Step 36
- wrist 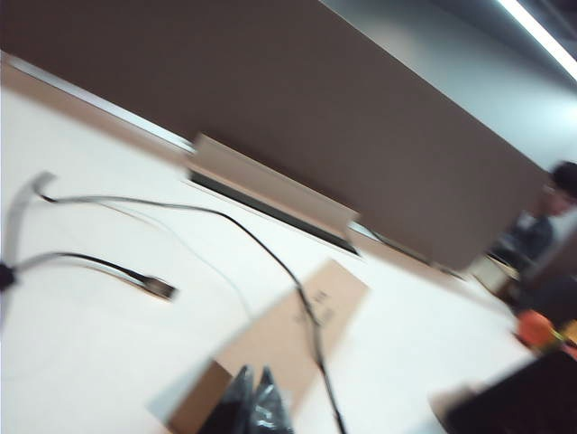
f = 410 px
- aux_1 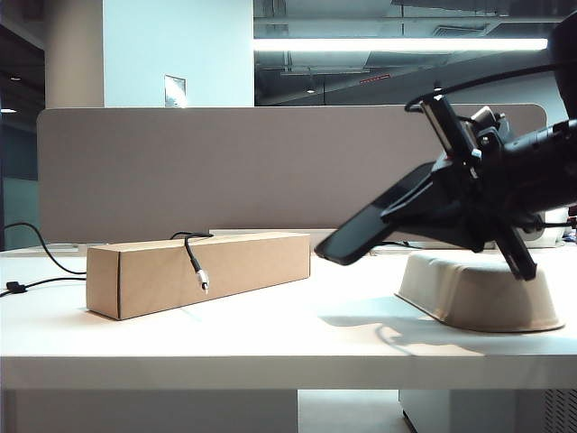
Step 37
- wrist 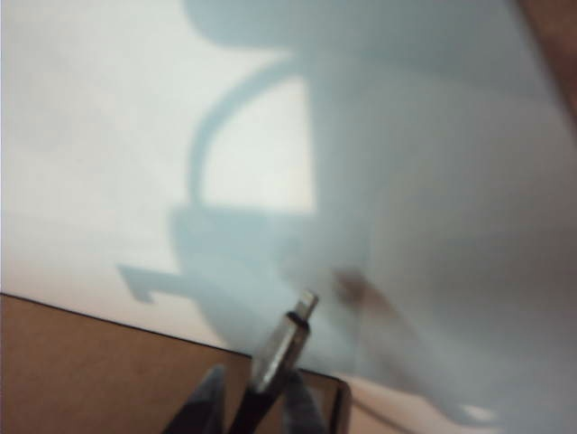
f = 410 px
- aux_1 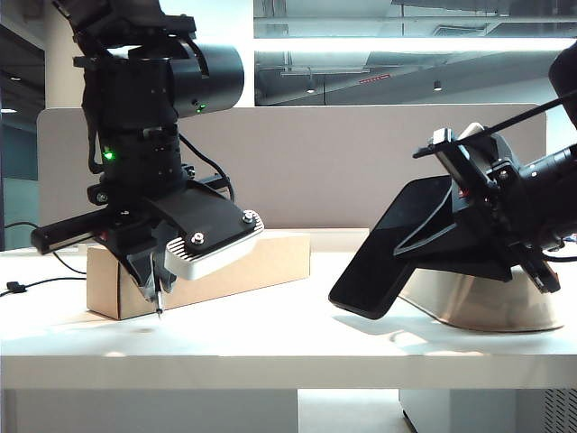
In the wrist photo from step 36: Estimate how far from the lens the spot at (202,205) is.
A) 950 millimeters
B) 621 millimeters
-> B
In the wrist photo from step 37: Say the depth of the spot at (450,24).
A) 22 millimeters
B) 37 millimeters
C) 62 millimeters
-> C
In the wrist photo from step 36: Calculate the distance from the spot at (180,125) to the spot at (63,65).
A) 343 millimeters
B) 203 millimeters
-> B
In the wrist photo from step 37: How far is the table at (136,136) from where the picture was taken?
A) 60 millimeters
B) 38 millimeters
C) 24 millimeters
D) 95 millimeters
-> D
